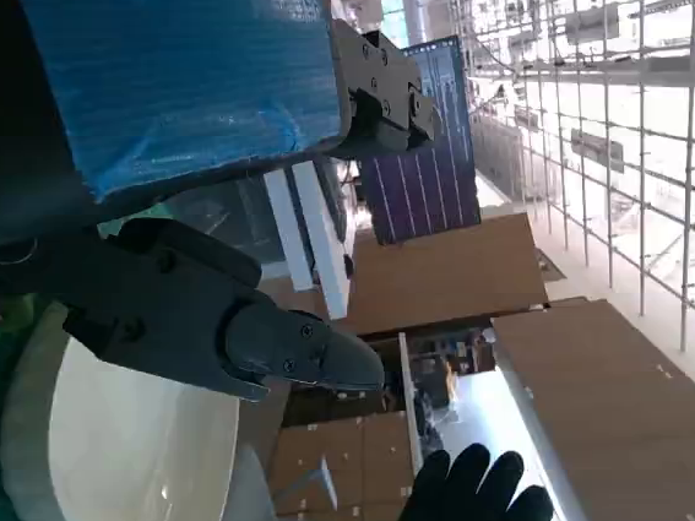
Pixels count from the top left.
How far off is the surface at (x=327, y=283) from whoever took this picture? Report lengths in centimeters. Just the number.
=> 139.6
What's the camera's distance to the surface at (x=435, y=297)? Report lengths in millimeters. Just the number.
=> 3314
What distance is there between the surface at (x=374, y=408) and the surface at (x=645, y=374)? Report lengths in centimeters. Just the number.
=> 136.9
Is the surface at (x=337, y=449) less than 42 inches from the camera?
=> Nope.
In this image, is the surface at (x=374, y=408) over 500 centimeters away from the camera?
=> Nope.
